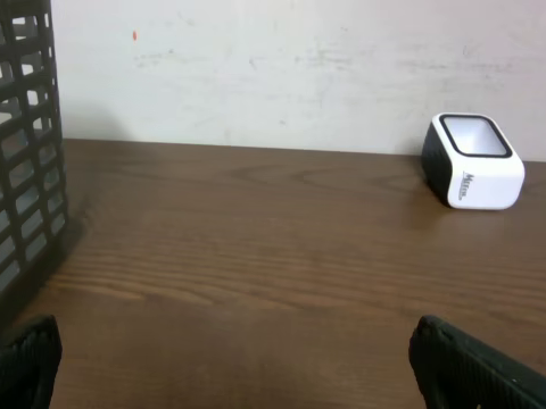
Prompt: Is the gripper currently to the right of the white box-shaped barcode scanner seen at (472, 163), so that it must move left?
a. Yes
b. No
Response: b

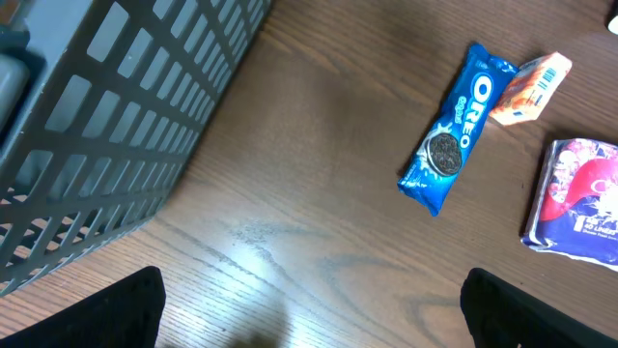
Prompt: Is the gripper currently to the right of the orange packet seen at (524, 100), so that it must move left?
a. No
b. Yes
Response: a

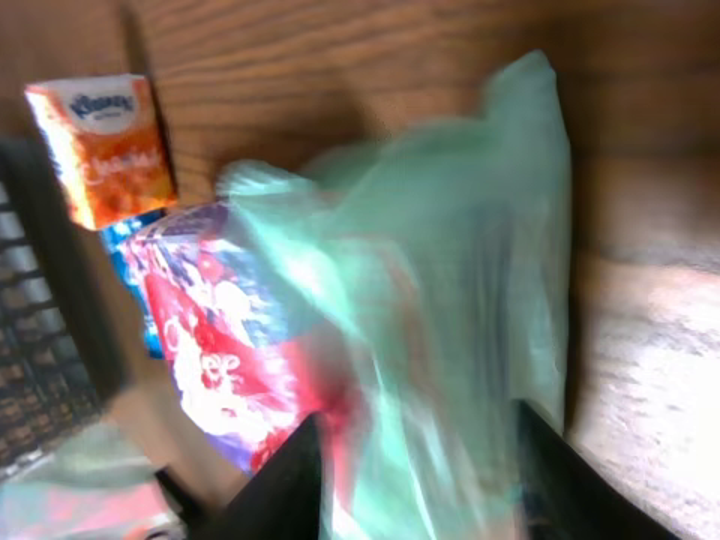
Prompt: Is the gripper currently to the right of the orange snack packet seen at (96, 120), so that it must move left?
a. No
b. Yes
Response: b

